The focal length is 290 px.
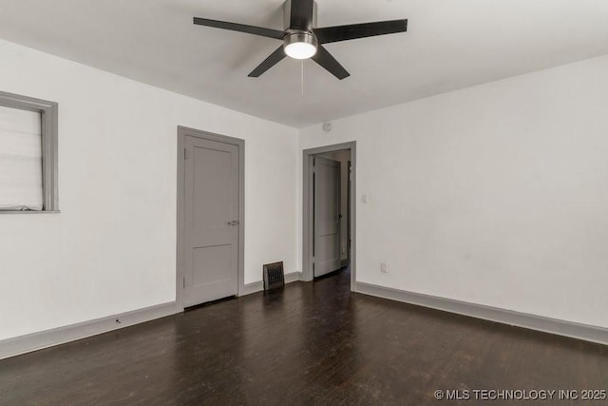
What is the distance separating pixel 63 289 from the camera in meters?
2.66

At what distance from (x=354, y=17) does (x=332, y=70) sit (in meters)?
0.39

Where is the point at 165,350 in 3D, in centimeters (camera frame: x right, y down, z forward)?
(-118, 126, 253)

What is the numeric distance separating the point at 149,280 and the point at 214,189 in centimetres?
130

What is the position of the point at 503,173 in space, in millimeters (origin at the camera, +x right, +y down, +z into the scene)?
(2108, -310, 3105)

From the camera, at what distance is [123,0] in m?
1.93

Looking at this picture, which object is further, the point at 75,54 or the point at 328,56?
the point at 75,54

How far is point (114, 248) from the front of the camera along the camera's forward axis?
297 centimetres

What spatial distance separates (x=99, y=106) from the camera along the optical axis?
2.89 metres

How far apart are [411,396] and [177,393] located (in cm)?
154

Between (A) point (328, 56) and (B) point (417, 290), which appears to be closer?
(A) point (328, 56)

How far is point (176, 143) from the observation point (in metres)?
3.48

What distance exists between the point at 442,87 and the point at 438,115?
356mm

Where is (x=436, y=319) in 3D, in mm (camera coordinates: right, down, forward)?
(1450, 1268, 3223)

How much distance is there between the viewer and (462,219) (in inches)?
133

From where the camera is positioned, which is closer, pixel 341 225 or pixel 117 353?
pixel 117 353

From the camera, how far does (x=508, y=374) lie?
2166mm

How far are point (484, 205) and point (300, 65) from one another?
2452 millimetres

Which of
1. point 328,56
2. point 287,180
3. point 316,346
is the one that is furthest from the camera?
point 287,180

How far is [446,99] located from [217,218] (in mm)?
3196

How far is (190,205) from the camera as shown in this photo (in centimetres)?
361

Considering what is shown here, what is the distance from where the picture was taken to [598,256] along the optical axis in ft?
8.66

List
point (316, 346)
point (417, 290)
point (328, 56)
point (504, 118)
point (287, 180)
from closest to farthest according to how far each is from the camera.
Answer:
point (328, 56), point (316, 346), point (504, 118), point (417, 290), point (287, 180)
